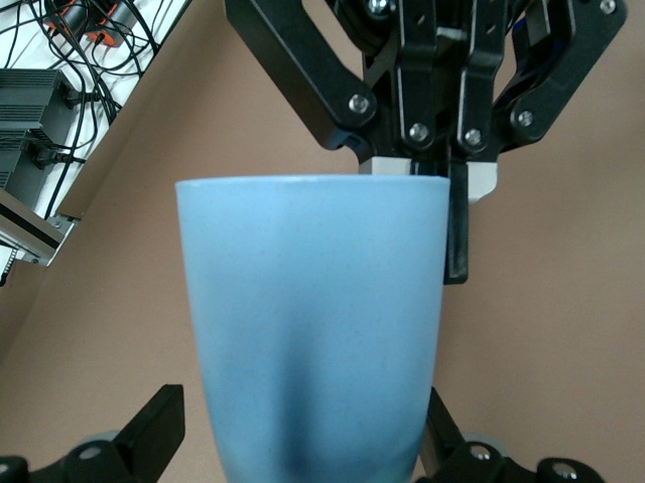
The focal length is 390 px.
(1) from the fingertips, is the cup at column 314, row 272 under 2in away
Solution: No
